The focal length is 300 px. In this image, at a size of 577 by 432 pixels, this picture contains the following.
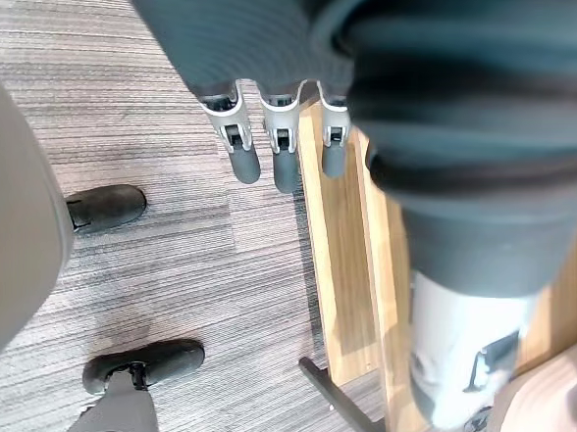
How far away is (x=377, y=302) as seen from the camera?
375mm

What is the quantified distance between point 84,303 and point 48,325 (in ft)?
0.186

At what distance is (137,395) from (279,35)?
0.522 meters

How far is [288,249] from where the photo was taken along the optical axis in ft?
2.060

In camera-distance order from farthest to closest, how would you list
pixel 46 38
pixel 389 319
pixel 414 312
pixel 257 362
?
pixel 257 362, pixel 46 38, pixel 389 319, pixel 414 312

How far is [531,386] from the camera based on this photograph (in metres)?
0.218

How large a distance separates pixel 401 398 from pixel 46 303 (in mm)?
540

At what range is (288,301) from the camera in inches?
24.86

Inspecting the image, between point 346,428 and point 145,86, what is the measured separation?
2.819ft

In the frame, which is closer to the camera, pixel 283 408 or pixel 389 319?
pixel 389 319

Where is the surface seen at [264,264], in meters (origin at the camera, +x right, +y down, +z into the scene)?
(-0.049, 0.099, 0.607)

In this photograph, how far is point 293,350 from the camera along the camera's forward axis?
64.0cm

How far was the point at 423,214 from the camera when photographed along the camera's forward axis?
57mm

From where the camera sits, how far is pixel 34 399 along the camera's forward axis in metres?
0.462

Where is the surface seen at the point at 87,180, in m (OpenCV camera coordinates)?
(-0.316, -0.055, 0.484)

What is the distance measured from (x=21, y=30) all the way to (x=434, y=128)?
0.631 meters

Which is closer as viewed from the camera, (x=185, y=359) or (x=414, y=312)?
(x=414, y=312)

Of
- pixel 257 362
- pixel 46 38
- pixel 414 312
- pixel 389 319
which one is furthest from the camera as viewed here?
pixel 257 362

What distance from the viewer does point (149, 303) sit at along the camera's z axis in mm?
524

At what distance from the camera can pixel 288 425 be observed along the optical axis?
63.9 centimetres

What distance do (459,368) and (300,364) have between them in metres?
0.645

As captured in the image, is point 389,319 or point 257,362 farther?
point 257,362

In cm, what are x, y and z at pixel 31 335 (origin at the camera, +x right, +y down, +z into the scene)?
(-39.3, 18.4, 46.0)
